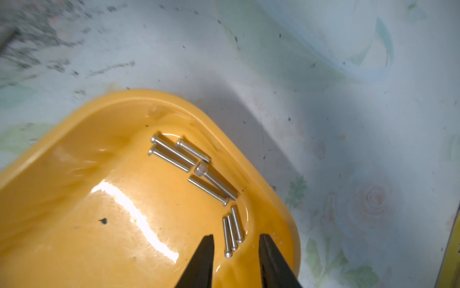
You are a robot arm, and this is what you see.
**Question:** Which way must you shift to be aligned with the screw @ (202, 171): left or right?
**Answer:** left

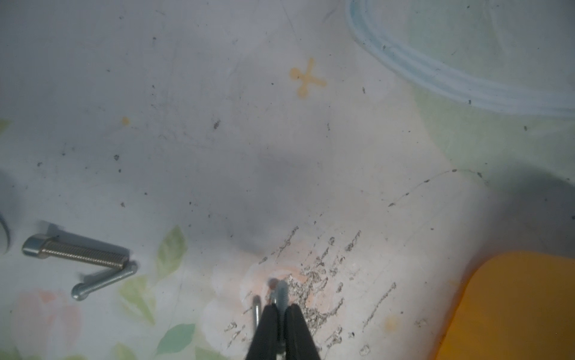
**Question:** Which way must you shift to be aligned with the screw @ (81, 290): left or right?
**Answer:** left

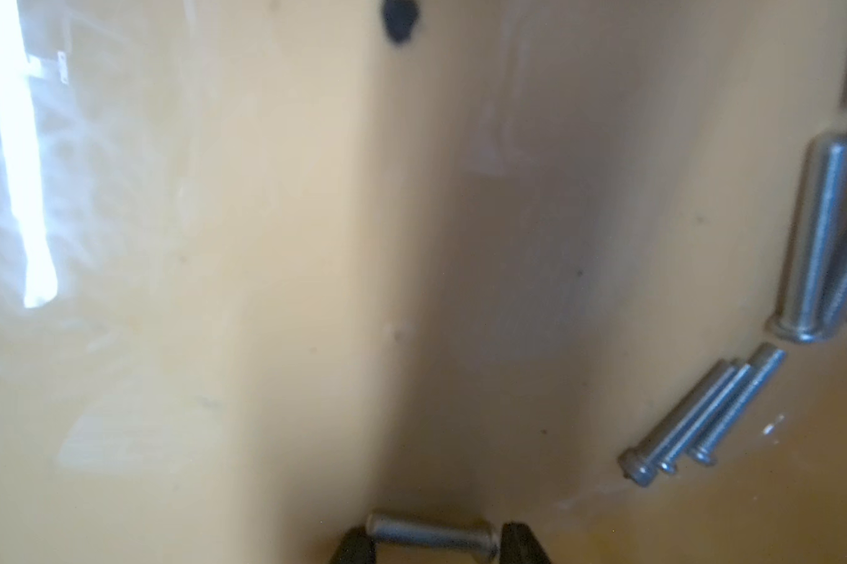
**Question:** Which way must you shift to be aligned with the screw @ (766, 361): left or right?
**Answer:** right

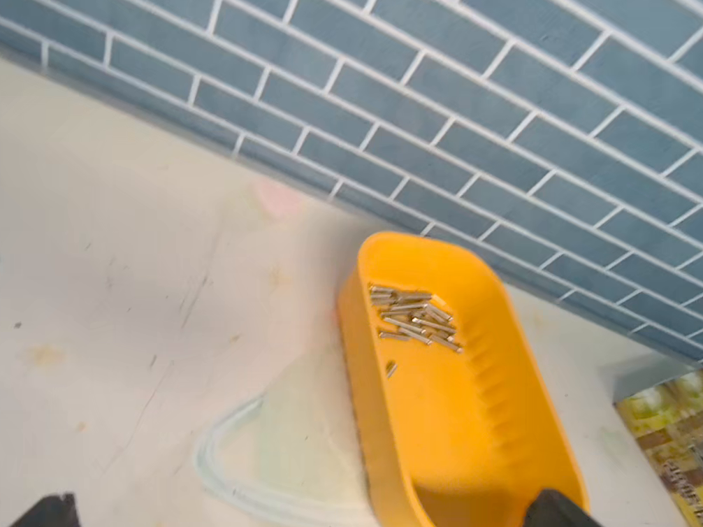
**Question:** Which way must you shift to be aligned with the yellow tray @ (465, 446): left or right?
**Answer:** right

